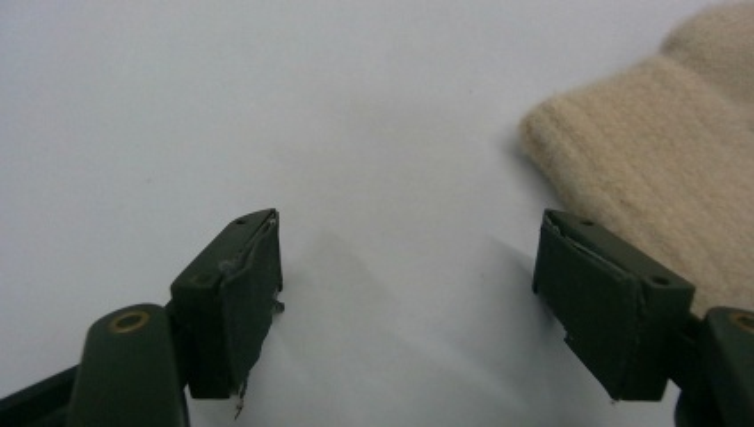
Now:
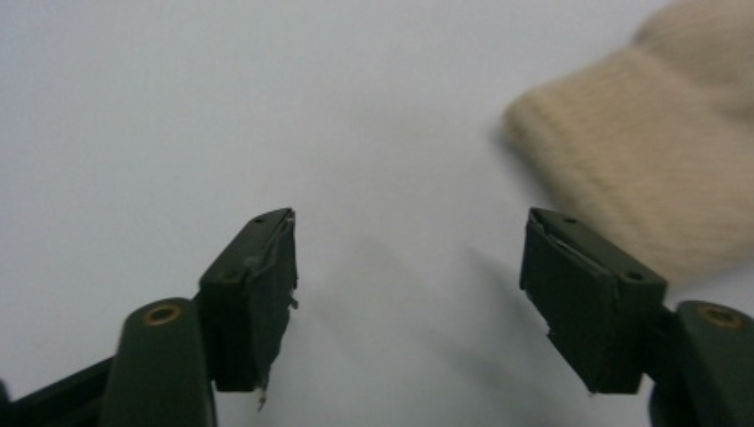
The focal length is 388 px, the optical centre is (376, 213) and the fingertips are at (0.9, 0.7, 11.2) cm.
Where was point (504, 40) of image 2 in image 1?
[518, 43]
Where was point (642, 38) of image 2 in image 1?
[675, 46]
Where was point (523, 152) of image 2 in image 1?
[540, 166]
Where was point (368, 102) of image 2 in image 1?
[368, 103]
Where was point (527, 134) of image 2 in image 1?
[546, 147]
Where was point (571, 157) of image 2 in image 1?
[596, 174]
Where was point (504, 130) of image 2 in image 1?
[519, 142]
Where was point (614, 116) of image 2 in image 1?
[644, 131]
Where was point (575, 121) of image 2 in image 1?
[601, 136]
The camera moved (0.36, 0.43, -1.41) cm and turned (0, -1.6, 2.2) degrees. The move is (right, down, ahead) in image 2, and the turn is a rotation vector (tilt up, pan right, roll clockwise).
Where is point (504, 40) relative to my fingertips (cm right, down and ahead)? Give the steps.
In image 1: (518, 43)
Lens distortion: small
Without the rotation = (518, 43) rotated by (0, 1.6, -2.2) degrees = (524, 36)
Parallax in x = 524 − 504 = 20 px
Pixels from centre = 524 − 376 = 148 px
Depth = (focal length × move right − pixels from centre × move ahead) ÷ parallax = (388 × 0.36 − 148 × (-1.41)) ÷ 20 = (139.68 − (-208.68)) ÷ 20 = 348.36 ÷ 20 = 17.4 cm
Right of the camera = (x − centre x) × depth ÷ focal length = (504 − 376) × 17.4 ÷ 388 = 5.7 cm
Down from the camera = (y − centre y) × depth ÷ focal length = (40 − 213) × 17.4 ÷ 388 = -7.8 cm
Offset = (right, down, depth) − fingertips = (5.7, -7.8, 17.4) − (0.9, 0.7, 11.2) = (4.8, -8.5, 6.2) cm
Is that point where the fingertips would close? no
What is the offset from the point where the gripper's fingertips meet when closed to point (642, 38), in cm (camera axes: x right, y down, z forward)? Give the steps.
In image 1: (675, 46)
Lens distortion: small
Without the rotation = (675, 46) rotated by (0, 1.6, -2.2) degrees = (686, 30)
Parallax in x = 686 − 642 = 44 px
Pixels from centre = 686 − 376 = 310 px
Depth = (focal length × move right − pixels from centre × move ahead) ÷ parallax = (388 × 0.36 − 310 × (-1.41)) ÷ 44 = (139.68 − (-437.1)) ÷ 44 = 576.78 ÷ 44 = 13.1 cm
Right of the camera ≈ 9.1 cm
Down from the camera ≈ -6.0 cm
Offset = (right, down, depth) − fingertips = (9.1, -6.0, 13.1) − (0.9, 0.7, 11.2) = (8.2, -6.7, 1.9) cm
Is that point where the fingertips would close? no
